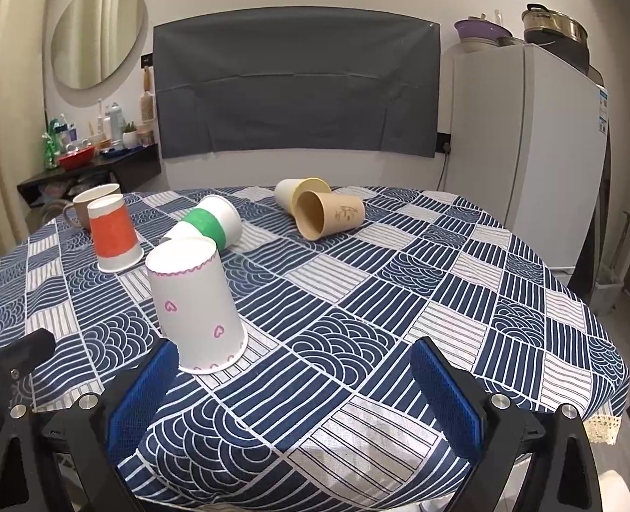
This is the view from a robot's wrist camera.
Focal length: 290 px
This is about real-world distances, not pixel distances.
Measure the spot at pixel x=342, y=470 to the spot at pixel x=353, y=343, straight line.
4.6 in
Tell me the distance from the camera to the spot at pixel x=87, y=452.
1.5 in
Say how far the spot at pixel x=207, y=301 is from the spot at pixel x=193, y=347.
1.5 in
